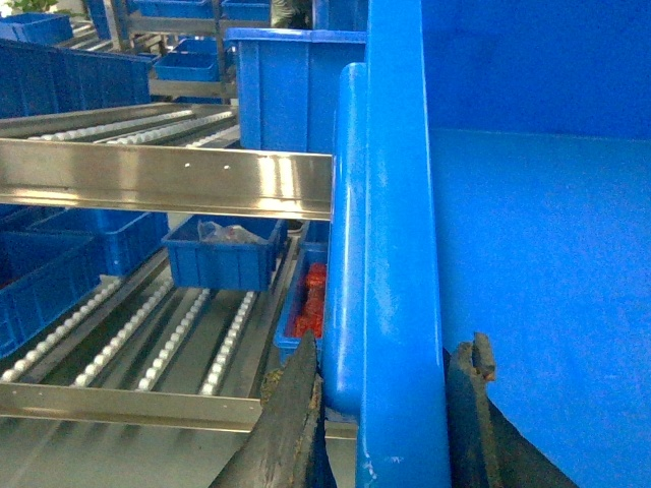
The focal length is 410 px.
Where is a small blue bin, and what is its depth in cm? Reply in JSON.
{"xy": [201, 264], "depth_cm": 140.2}
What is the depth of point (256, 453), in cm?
6.6
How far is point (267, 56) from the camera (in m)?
0.590
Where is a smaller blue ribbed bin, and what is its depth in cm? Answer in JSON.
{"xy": [286, 343], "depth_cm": 90.3}
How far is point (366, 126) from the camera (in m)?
0.099
